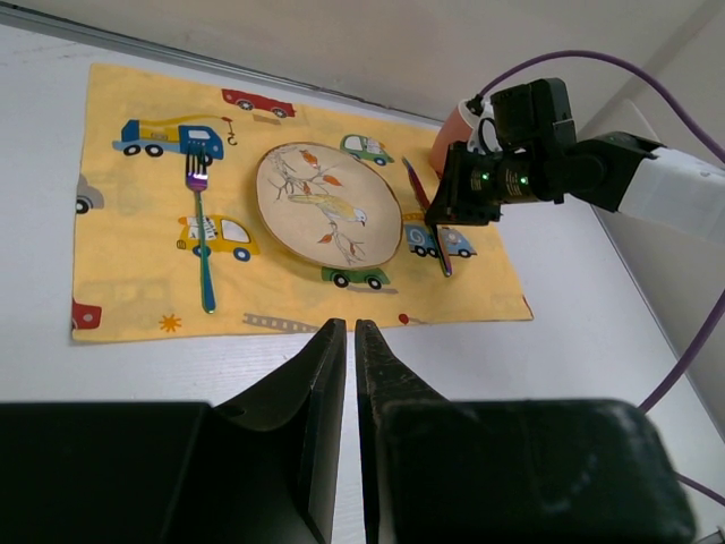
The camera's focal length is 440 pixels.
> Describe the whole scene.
A yellow placemat printed with cars and trucks lies on a white surface, holding a plate decorated with a bird, a fork on the left and a knife on the right. A black robotic gripper on another arm reaches in from the right over the knife, with a pinkish cup behind it. The dark fingers of the camera's own gripper fill the bottom of the view.
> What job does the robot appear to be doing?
It seems to be setting a place at a table, with a robot arm positioning the knife beside the plate.
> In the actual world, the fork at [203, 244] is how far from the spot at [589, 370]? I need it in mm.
About 548 mm
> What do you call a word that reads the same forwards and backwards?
A word that reads the same in both directions is called a palindrome.
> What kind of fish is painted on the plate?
It's a bird, not a fish.
